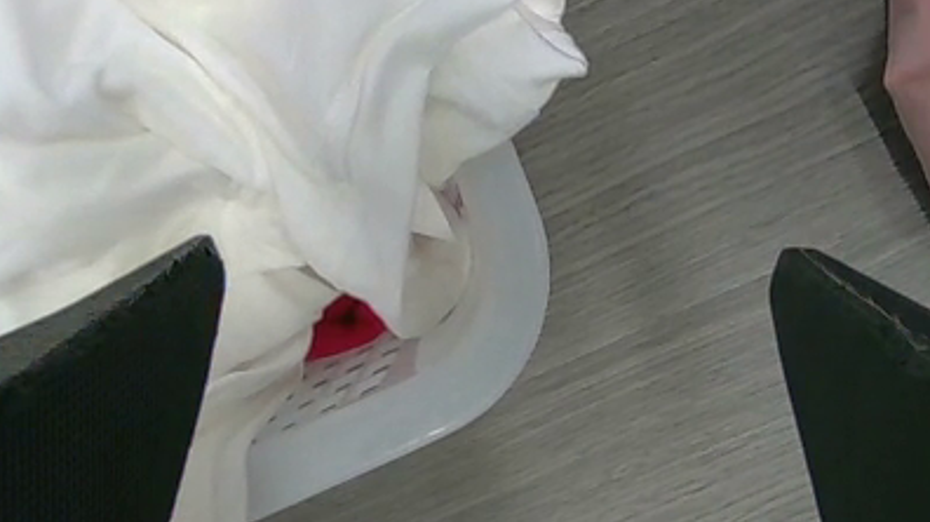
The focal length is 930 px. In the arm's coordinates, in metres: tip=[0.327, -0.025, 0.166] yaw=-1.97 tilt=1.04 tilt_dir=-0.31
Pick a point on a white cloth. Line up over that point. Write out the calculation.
White cloth: at (109, 10)
Spot straight below the gripper: (540, 272)
Error right in the picture ≈ -0.092 m
Error up in the picture ≈ 0.057 m
Picture right, in the arm's axes = (cos(yaw), sin(yaw)) = (cos(-1.97), sin(-1.97)) = (-0.389, -0.921)
Picture up, in the arm's axes = (-sin(yaw), cos(yaw)) = (0.921, -0.389)
Move = error right * picture right + error up * picture up = -0.092 * (-0.389, -0.921) + 0.057 * (0.921, -0.389) = (0.088, 0.063) m
New position = tip + move = (0.327, -0.025) + (0.088, 0.063) = (0.415, 0.038) m
Length of the move = sqrt(0.088^2 + 0.063^2) = 0.108 m
Lined up before the move (within 0.02 m)? 0.108 >= 0.02, so no
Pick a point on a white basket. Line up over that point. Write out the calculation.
White basket: at (379, 403)
Spot straight below the gripper: (540, 272)
Error right in the picture ≈ -0.035 m
Error up in the picture ≈ -0.028 m
Picture right, in the arm's axes = (cos(yaw), sin(yaw)) = (cos(-1.97), sin(-1.97)) = (-0.389, -0.921)
Picture up, in the arm's axes = (-sin(yaw), cos(yaw)) = (0.921, -0.389)
Move = error right * picture right + error up * picture up = -0.035 * (-0.389, -0.921) + (-0.028) * (0.921, -0.389) = (-0.012, 0.043) m
New position = tip + move = (0.327, -0.025) + (-0.012, 0.043) = (0.315, 0.018) m
Length of the move = sqrt((-0.012)^2 + 0.043^2) = 0.045 m
Lined up before the move (within 0.02 m)? 0.045 >= 0.02, so no
